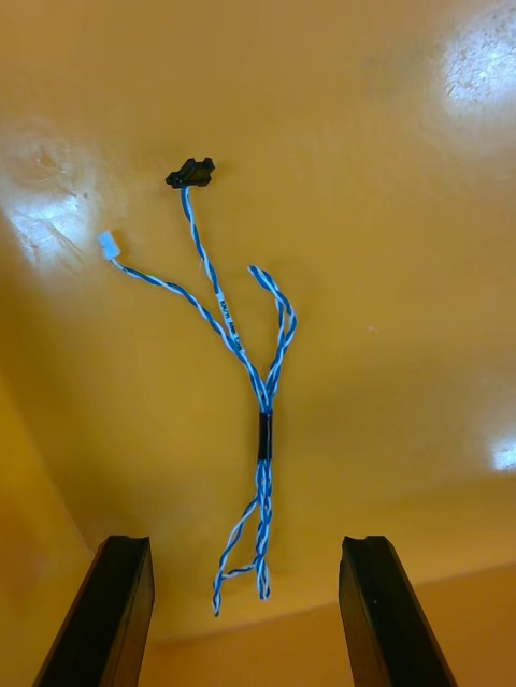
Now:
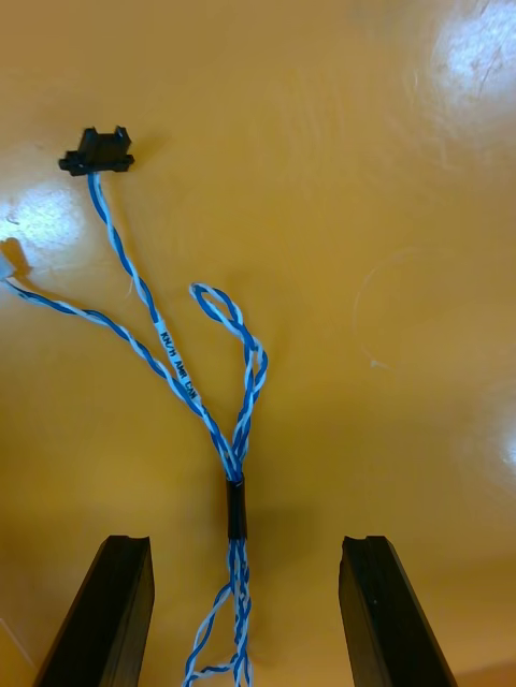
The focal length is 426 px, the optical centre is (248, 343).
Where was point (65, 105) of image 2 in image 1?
[168, 141]
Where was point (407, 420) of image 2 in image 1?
[394, 373]
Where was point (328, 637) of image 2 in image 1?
[328, 547]
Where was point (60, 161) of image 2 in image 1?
[167, 178]
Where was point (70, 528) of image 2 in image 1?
[139, 449]
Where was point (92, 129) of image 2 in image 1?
[192, 159]
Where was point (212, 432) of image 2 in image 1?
[252, 375]
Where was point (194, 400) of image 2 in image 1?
[240, 352]
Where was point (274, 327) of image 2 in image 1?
[301, 300]
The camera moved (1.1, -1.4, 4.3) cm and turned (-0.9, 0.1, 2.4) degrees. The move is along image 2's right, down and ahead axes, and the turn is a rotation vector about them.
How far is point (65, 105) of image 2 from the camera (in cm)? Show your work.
Match in image 1: (168, 141)
Lens distortion: small
Corrected for the turn = (168, 141) rotated by (0.9, -0.1, -2.4) degrees = (158, 136)
Parallax in x = 158 - 65 = 93 px
Pixels from centre = 158 - 248 = -90 px
Depth = (focal length · move right - pixels from centre · move ahead) / parallax = (426 · 1.1 - (-90) · 4.3) / 93 = (468.6 - (-387)) / 93 = 855.6 / 93 = 9.2 cm
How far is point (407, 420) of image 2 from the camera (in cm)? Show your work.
Match in image 1: (394, 373)
Lens distortion: small
Corrected for the turn = (394, 373) rotated by (0.9, -0.1, -2.4) degrees = (394, 360)
Parallax in y = 360 - 420 = -60 px
Pixels from centre = 360 - 343 = 17 px
Depth = (focal length · move down - pixels from centre · move ahead) / parallax = (426 · (-1.4) - 17 · 4.3) / (-60) = (-596.4 - 73.1) / (-60) = -669.5 / (-60) = 11.2 cm
